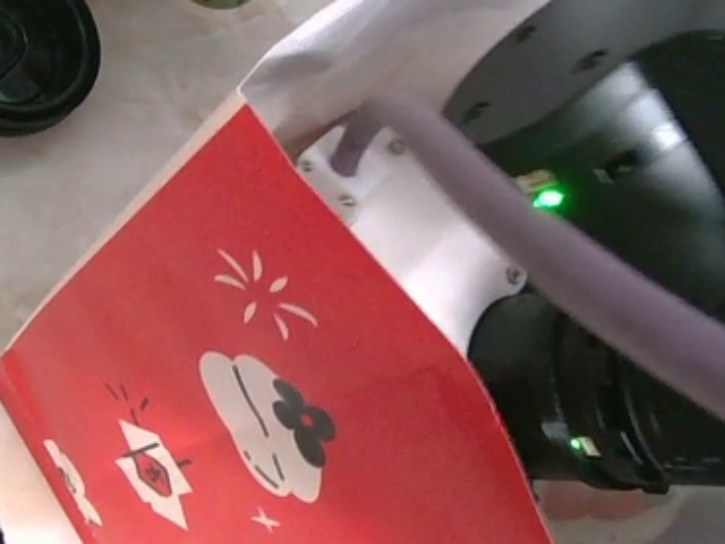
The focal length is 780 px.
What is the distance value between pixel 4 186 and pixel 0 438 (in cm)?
11.4

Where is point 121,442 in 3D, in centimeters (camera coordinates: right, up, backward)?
(-7.5, -5.3, -24.0)

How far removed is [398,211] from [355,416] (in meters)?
0.09

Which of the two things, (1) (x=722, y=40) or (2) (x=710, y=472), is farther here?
(2) (x=710, y=472)

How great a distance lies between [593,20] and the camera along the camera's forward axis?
14.2 centimetres

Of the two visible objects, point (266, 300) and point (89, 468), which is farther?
point (89, 468)

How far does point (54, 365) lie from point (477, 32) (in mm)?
172

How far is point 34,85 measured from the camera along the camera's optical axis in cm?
35.4

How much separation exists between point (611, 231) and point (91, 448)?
0.649 feet

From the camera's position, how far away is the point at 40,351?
259 mm

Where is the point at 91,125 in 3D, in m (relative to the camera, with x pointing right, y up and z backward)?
(-0.135, 0.073, -0.385)

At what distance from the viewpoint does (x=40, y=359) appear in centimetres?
26.2

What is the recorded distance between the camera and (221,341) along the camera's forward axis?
16.6cm

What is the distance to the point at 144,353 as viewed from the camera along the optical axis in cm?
19.8

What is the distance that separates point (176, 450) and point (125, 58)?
0.859 ft

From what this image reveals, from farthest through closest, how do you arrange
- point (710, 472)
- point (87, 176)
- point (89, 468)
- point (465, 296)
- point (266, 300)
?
point (87, 176), point (89, 468), point (465, 296), point (710, 472), point (266, 300)

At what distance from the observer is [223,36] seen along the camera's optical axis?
1.444 ft

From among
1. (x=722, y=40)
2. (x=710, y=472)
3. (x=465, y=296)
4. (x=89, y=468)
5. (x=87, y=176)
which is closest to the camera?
(x=722, y=40)

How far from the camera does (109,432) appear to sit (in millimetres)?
244

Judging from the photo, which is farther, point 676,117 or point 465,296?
point 465,296

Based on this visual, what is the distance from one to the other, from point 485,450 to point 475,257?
12.0 cm

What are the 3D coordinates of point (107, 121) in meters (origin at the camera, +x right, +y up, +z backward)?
(-0.129, 0.076, -0.390)

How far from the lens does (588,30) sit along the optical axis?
0.14 metres
